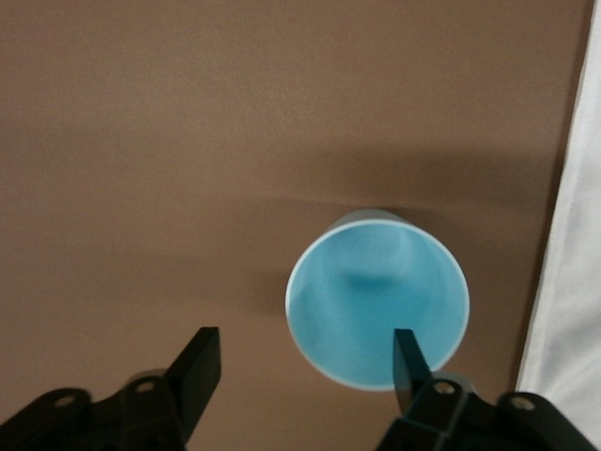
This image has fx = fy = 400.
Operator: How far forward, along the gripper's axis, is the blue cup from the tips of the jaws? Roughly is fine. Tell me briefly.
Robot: 84 mm more.
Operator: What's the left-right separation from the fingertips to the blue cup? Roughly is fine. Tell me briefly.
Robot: Looks like 38 mm to the right.
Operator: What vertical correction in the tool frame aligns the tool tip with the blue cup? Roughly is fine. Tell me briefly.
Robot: About 14 mm up.
